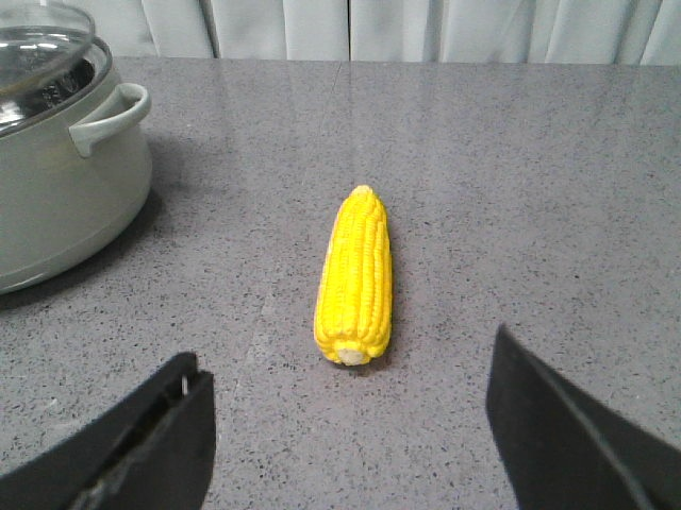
Of the spot at pixel (620, 494) and the spot at pixel (633, 235), which is a longer way from the camera?

The spot at pixel (633, 235) is more distant.

At what distance from the camera does the spot at pixel (117, 104) appear?

Estimated at 40.5 centimeters.

Depth reading at the spot at pixel (370, 80)?

Depth: 69.8 centimeters.

How far does the spot at pixel (281, 447) lie from the point of view of this shot?

Approximately 31.2 centimeters.

How far are the spot at pixel (117, 104) and the spot at pixel (633, 235) from each other?

Looks like 43.1 centimeters.

Is the spot at pixel (577, 207) less than 30 centimeters away from where the picture was taken? Answer yes or no.

no

What's the 3D distance the spot at pixel (577, 207) to the spot at pixel (322, 231)?

Approximately 23.0 centimeters.

